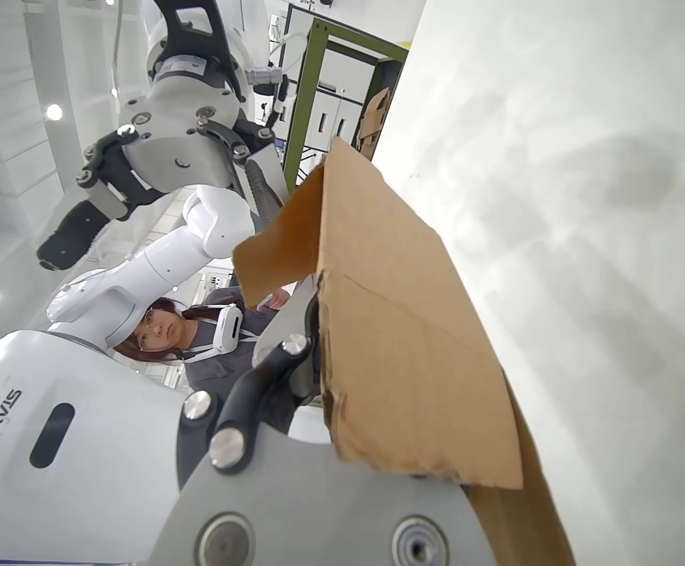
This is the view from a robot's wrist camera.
> camera to pixel (260,442) distance pls
I'd estimate 2.4 inches.
> Out of pixel (512,62) and pixel (304,336), which is closer in?
That would be pixel (304,336).
> nearer the camera? pixel (578,395) or pixel (457,388)
Pixel (457,388), by the look of it.
> Find the real distance, not the image one, between pixel (297,104) and pixel (260,442).
Just about 39.2 inches.
> Estimate the distance between the camera and pixel (358,98).
The depth is 43.3 inches.
> Let me know the depth of pixel (297,104).
I'd say 33.0 inches.
> Let me check the distance from pixel (578,395) to pixel (457,388).
Looks like 7.1 inches.
